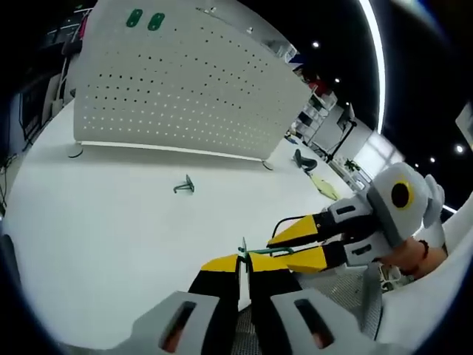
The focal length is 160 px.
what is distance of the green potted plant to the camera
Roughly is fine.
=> around 323 cm
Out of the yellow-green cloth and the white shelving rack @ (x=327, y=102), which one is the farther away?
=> the white shelving rack
